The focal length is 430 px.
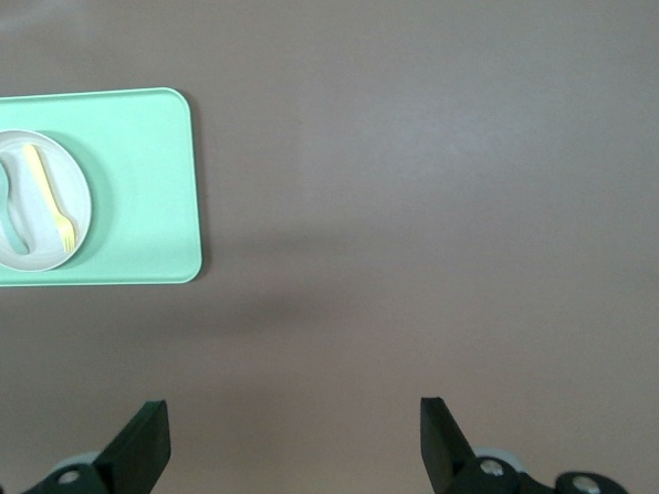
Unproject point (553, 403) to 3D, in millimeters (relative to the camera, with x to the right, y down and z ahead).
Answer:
(312, 219, 594)

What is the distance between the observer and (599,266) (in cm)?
56.0

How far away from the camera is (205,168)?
22.88 inches

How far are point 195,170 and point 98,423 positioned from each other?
42.6 centimetres

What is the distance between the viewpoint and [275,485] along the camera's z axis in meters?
0.647

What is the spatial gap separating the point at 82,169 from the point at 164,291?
20.5 centimetres

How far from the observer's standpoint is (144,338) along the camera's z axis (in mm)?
627

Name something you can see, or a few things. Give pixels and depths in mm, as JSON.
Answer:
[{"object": "plate", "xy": [32, 203], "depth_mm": 599}]

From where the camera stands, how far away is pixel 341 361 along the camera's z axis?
60.9 cm

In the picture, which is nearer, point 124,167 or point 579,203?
point 579,203

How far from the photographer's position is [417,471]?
62.5cm

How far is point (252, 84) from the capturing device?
22.01 inches

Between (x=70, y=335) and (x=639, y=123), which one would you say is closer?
(x=639, y=123)

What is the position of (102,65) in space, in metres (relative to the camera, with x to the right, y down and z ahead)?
(-0.307, -0.245, 0.570)

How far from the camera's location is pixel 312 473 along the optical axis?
25.16 inches

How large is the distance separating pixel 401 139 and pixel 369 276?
0.186 metres

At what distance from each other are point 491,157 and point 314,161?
228mm
